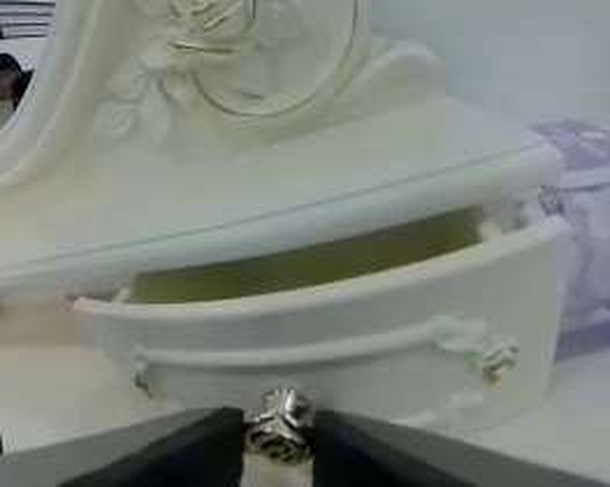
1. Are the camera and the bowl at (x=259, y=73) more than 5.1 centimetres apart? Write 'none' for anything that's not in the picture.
none
2. Find the small curved drawer and give the pixel. Write 'none' for anything that's not in the picture.
(x=339, y=309)
3. Estimate depth: pixel (x=184, y=35). Roughly is fine. Say it as you would aloud.
nineteen centimetres
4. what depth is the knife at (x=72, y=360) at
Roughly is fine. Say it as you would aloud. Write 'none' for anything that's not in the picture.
none
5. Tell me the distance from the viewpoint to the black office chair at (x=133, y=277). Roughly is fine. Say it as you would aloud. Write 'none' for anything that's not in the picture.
none
